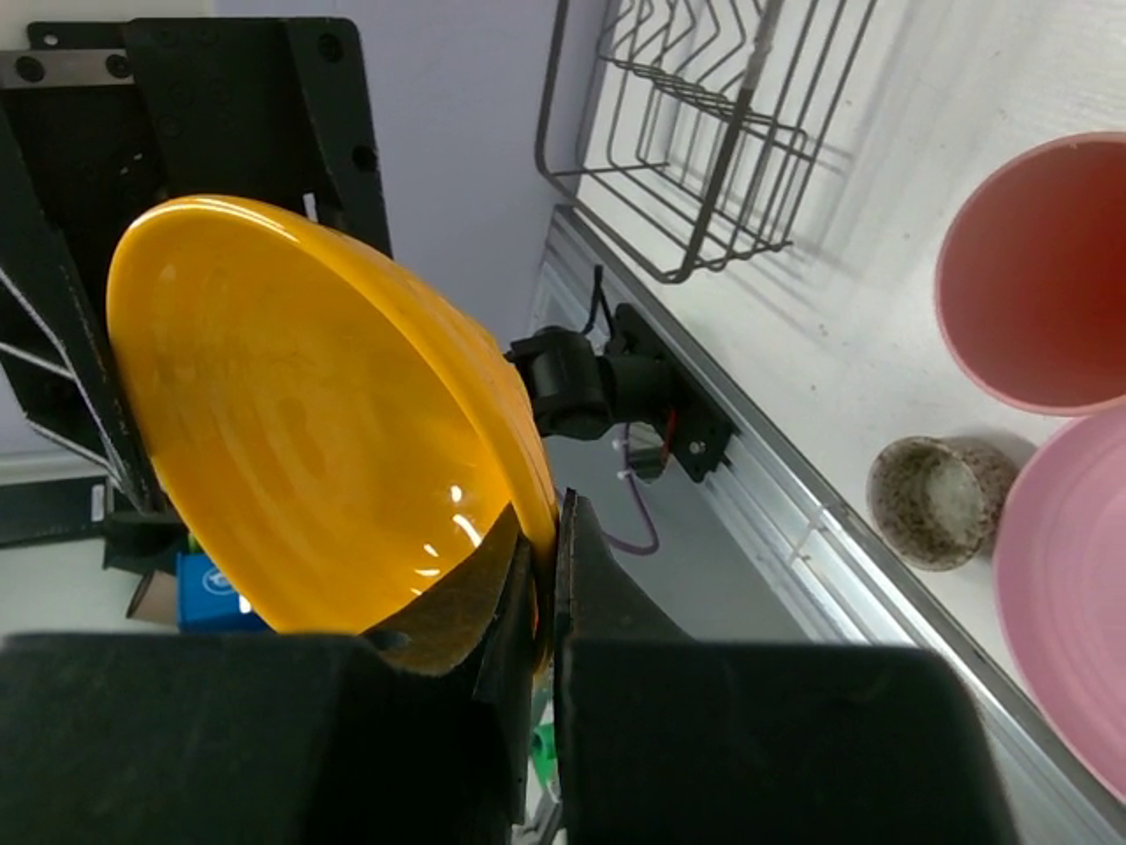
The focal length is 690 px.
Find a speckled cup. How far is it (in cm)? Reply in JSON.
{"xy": [936, 492], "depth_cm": 39.6}
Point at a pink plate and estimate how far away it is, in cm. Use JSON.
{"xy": [1061, 544], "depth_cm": 33.2}
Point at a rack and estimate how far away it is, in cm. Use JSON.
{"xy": [713, 95], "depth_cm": 54.8}
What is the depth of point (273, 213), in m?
0.122
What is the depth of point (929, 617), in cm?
41.4
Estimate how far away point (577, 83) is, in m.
0.733
